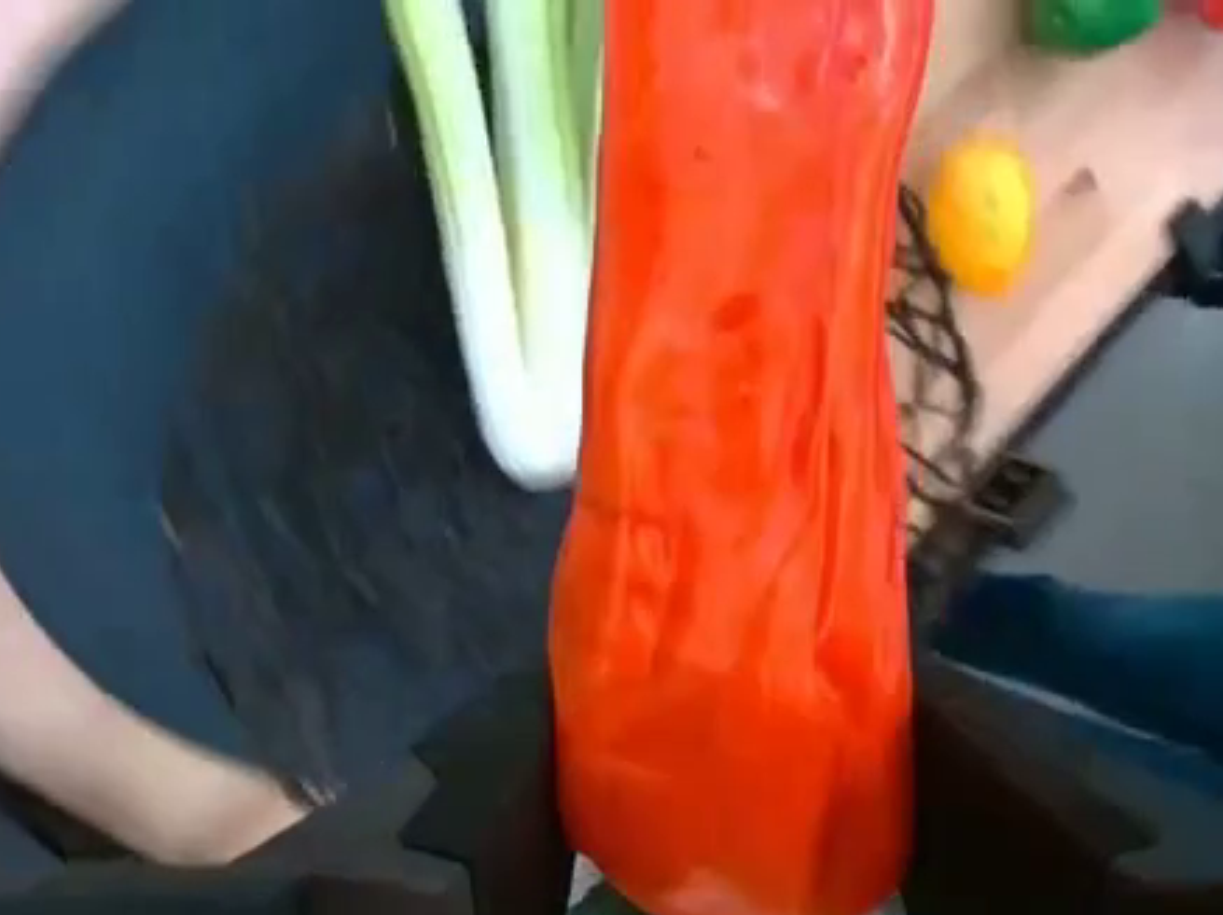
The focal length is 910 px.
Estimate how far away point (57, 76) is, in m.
0.307
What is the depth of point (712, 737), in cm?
8.0
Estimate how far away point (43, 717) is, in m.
0.360
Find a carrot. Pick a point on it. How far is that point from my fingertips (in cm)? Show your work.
Where the fingertips would meet: at (718, 671), depth ≈ 11.0 cm
Carrot: at (740, 477), depth ≈ 8.1 cm
Ahead = object depth − fingertip depth = 8.1 − 11.0 = -2.9 cm
Right of the fingertips ≈ -0.1 cm
Down from the fingertips ≈ -2.2 cm
Distance = √(ahead² + right² + down²) = √((-2.9)² + (-0.1)² + (-2.2)²) = 3.6 cm
